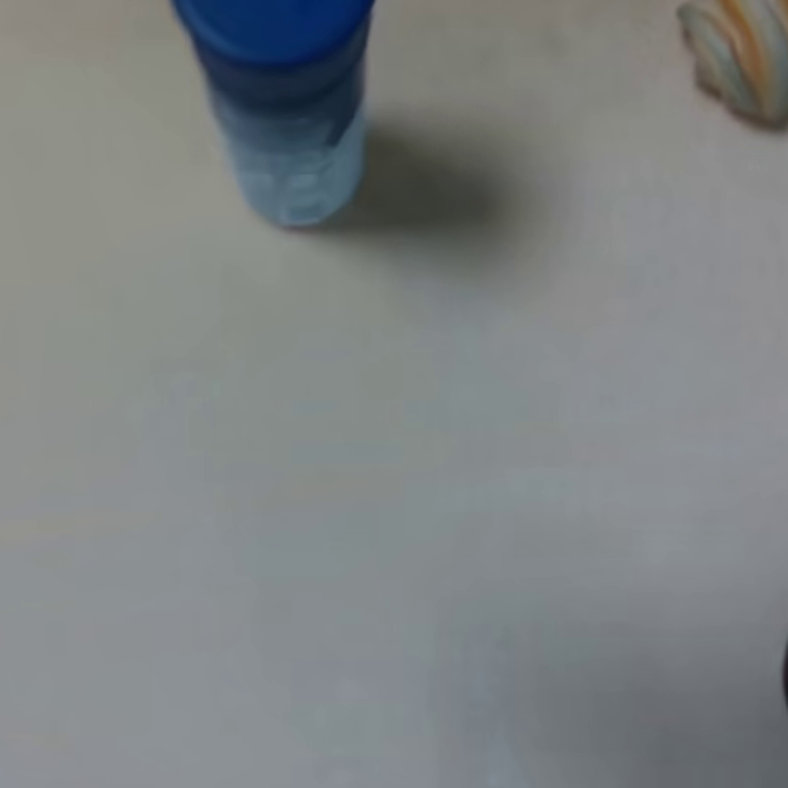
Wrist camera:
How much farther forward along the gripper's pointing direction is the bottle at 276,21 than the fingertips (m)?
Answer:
It's 0.150 meters.
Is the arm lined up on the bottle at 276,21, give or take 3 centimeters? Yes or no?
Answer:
no
